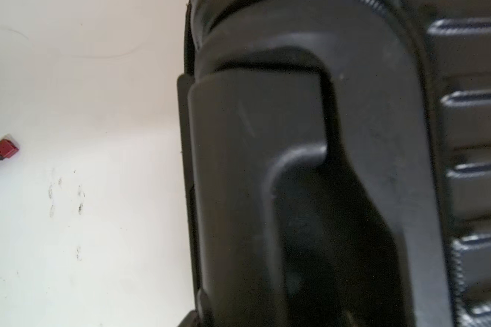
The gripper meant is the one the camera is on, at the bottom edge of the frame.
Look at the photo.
Looking at the gripper, is the suitcase near 407,108 off to its left or its right? Use a full sentence.
In the photo, the suitcase near 407,108 is found to the right of the gripper.
How far away does the suitcase near 407,108 sit from the point where this was shot? Use a full sentence.
The suitcase near 407,108 lies at roughly 0.079 meters from the camera.
